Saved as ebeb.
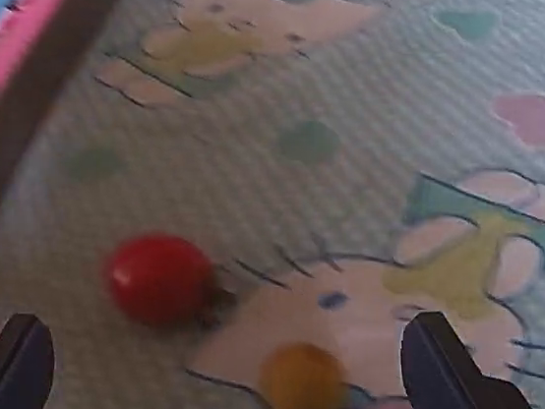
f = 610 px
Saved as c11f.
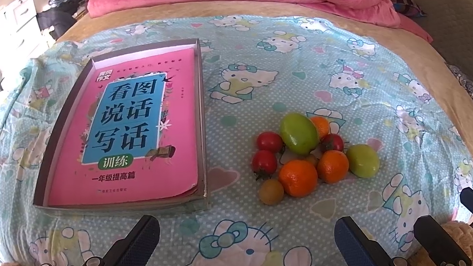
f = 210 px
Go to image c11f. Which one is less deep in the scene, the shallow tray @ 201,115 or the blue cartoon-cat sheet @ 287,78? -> the shallow tray
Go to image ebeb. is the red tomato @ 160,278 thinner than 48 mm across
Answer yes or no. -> yes
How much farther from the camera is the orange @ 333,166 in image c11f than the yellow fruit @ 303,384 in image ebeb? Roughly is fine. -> 69 mm
